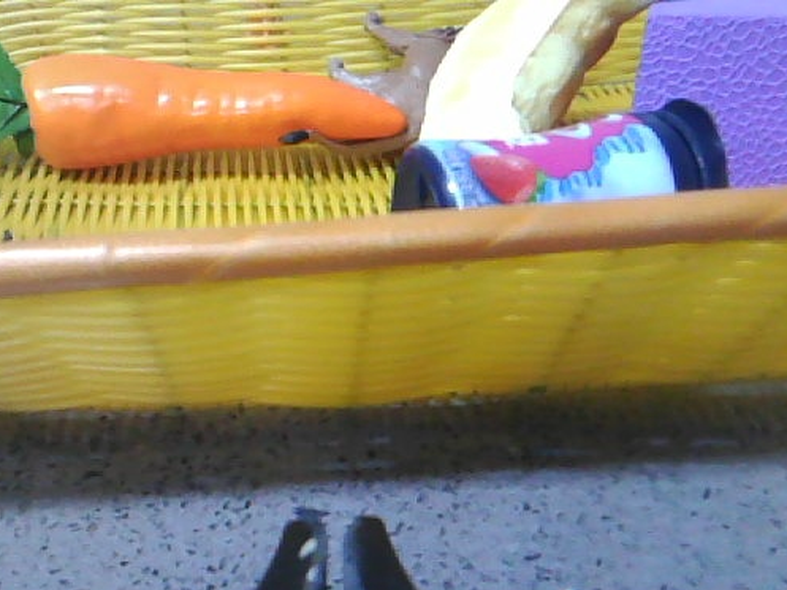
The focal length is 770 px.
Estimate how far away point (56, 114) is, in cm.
28.8
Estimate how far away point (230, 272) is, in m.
0.14
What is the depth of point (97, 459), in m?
0.19
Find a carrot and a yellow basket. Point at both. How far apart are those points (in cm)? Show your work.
Carrot: at (102, 109), depth: about 28.7 cm
Yellow basket: at (157, 283), depth: about 13.7 cm
Offset across the image: about 9.5 cm
Depth offset = 28.7 - 13.7 = 15.0 cm
Straight-line distance = sqrt(offset across the image^2 + depth offset^2) = sqrt(9.5^2 + 15.0^2) = 17.8 cm
